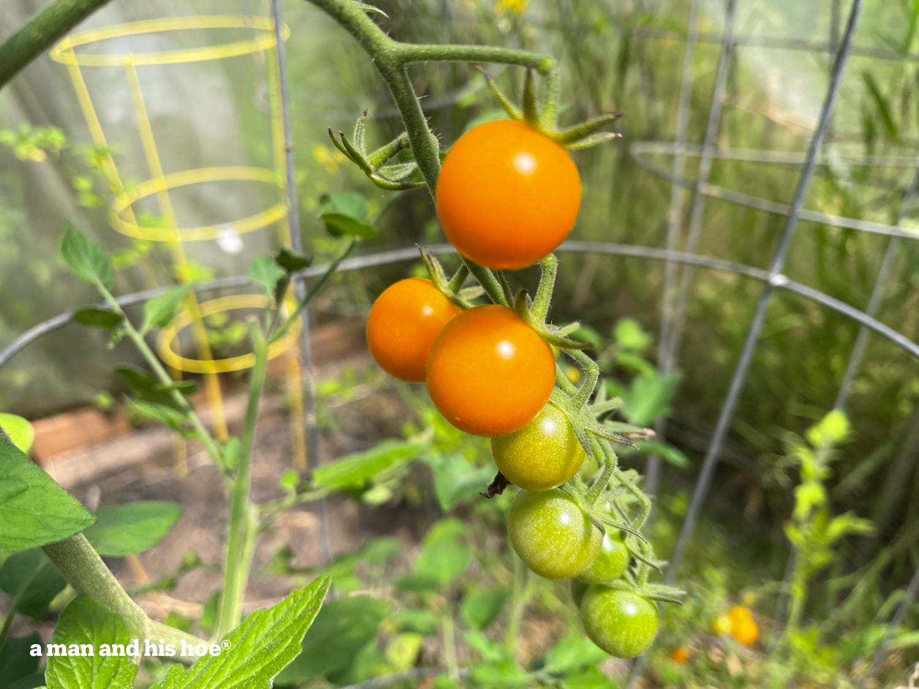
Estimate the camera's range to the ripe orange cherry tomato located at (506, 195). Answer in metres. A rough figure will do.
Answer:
0.12 m
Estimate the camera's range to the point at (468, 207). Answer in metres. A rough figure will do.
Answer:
0.12 m
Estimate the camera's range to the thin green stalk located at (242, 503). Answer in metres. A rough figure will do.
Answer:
0.26 m
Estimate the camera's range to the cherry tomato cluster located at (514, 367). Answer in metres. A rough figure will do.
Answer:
0.14 m
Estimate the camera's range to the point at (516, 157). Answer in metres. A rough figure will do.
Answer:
0.12 m
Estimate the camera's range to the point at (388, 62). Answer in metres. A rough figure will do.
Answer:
0.13 m
